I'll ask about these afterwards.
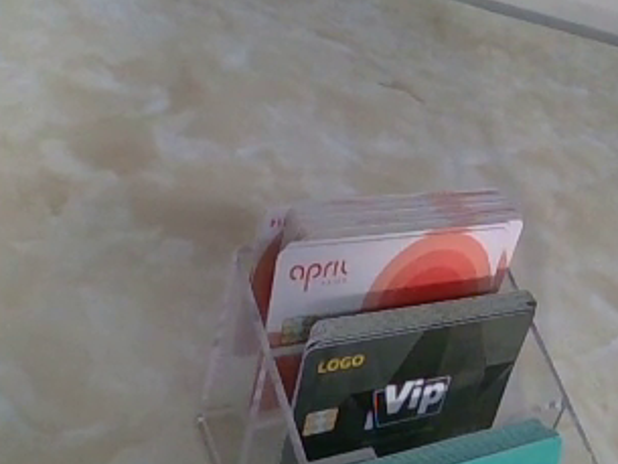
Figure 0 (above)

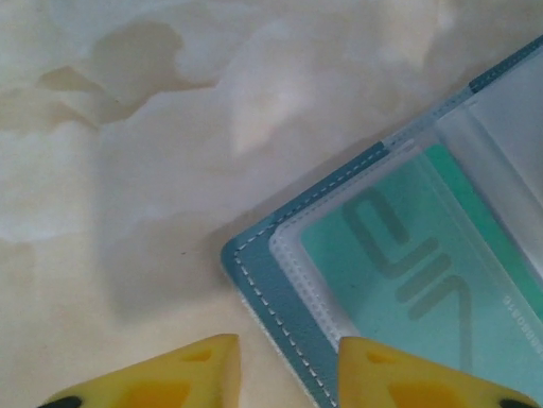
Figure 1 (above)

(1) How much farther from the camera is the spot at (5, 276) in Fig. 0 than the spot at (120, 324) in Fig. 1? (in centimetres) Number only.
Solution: 17.5
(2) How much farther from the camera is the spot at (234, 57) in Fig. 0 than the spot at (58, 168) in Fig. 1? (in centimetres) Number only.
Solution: 30.5
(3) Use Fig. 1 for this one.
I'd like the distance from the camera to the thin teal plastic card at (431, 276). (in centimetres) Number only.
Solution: 11.0
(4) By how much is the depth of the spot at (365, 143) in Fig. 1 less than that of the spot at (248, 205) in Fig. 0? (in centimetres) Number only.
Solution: 21.7
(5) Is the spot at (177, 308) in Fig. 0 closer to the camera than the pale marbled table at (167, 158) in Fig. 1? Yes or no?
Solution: no
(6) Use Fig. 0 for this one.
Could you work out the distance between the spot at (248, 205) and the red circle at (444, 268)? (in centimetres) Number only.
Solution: 11.5
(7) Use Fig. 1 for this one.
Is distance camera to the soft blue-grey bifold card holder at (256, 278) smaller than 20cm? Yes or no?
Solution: yes
